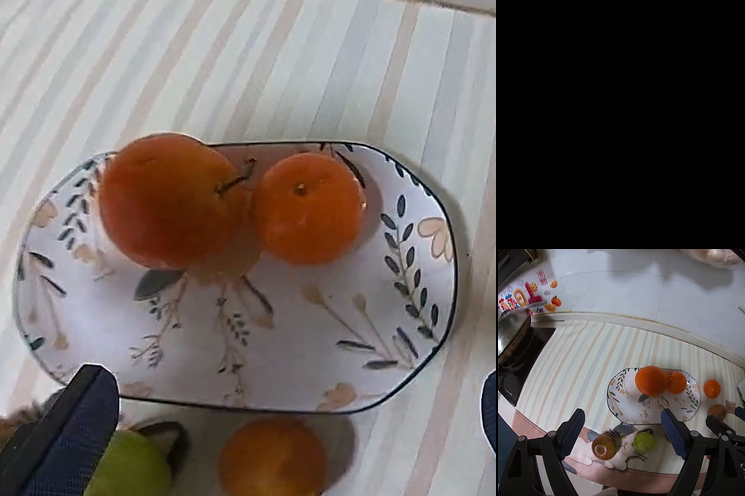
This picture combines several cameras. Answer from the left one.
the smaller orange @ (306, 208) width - 2.4 in
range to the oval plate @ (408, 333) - 10.5 in
